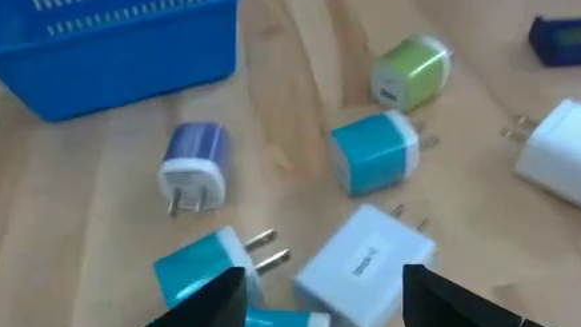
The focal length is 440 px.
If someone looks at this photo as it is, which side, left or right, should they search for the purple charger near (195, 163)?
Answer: left
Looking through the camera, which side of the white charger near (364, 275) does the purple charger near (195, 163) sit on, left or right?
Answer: left
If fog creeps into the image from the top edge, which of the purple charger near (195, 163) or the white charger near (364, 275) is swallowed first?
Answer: the purple charger
